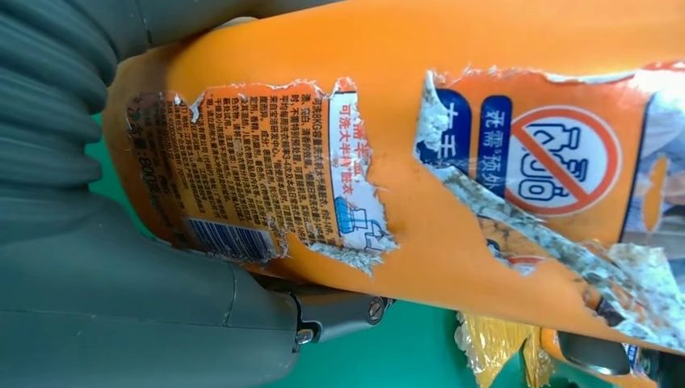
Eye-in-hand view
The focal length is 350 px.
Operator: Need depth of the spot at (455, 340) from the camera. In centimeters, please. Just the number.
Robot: 37.8
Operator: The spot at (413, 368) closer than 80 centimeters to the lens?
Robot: Yep
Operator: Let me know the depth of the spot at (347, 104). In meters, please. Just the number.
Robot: 0.077
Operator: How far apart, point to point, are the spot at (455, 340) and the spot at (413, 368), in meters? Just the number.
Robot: 0.067
